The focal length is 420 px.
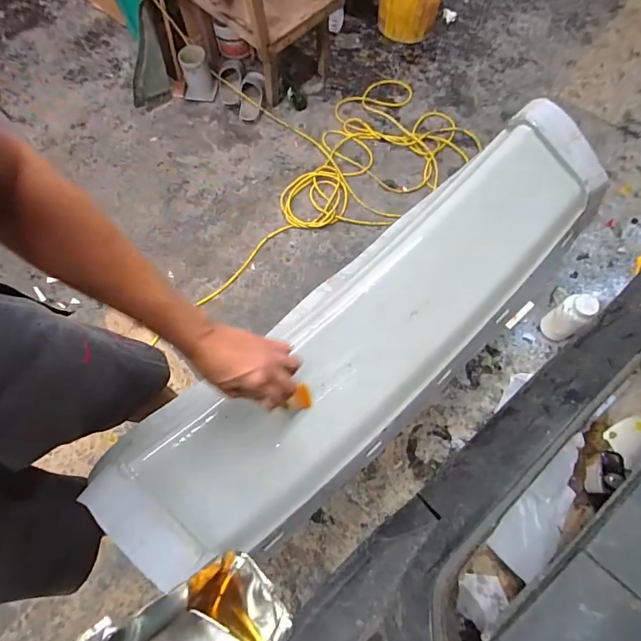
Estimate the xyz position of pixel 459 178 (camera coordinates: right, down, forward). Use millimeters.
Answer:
(263, -270, 793)

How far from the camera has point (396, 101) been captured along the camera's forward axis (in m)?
1.733

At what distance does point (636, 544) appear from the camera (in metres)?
0.660

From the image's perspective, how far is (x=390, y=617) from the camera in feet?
2.516

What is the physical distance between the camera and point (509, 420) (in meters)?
0.855

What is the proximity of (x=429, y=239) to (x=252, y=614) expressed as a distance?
1.975 ft

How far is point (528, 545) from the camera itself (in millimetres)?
1053

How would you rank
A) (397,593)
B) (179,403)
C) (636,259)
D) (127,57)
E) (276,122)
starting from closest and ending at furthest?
(179,403) < (397,593) < (636,259) < (276,122) < (127,57)

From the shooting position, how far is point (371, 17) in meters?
2.012

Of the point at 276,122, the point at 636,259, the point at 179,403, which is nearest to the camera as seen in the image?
the point at 179,403

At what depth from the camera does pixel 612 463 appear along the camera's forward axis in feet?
3.660

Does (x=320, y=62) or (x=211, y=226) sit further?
(x=320, y=62)

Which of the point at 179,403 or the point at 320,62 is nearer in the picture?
the point at 179,403

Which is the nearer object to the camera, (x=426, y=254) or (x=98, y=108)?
(x=426, y=254)

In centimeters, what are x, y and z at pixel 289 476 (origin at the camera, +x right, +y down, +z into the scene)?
(-4.4, 22.3, 60.0)

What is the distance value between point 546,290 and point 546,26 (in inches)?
54.14

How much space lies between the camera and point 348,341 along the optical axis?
2.179 ft

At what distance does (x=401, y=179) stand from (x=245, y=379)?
4.259 ft

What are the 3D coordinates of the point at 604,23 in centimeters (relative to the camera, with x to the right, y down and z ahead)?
(128.2, -133.7, 188.8)

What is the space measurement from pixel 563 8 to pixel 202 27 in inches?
66.05

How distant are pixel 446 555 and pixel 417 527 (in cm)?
6.7

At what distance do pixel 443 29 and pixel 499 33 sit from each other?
244 mm

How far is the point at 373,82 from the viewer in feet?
5.859
